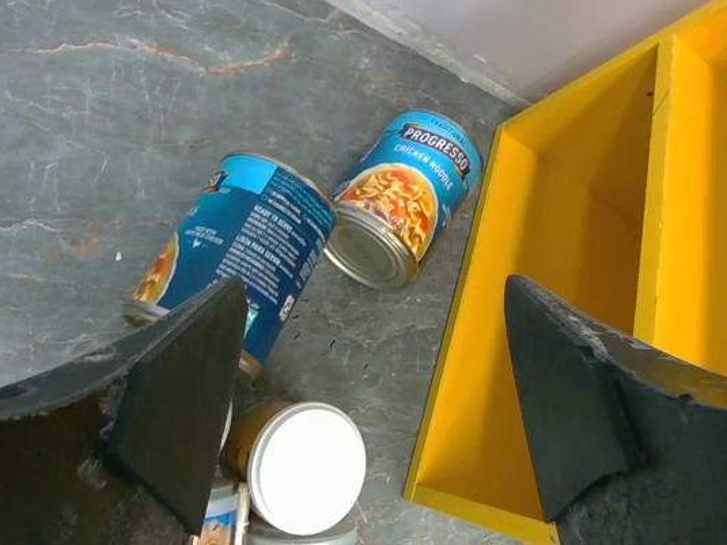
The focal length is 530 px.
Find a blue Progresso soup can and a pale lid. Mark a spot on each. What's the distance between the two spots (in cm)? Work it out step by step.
Blue Progresso soup can: pixel (401, 195), depth ~ 35.0 cm
Pale lid: pixel (307, 464), depth ~ 28.2 cm
Difference across the image ~ 15.6 cm
Depth difference = 35.0 - 28.2 = 6.8 cm
Straight-line distance = sqrt(difference across the image**2 + depth difference**2) = sqrt(15.6**2 + 6.8**2) = 17.0 cm
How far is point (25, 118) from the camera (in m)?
0.323
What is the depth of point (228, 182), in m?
0.305
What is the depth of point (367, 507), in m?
0.367
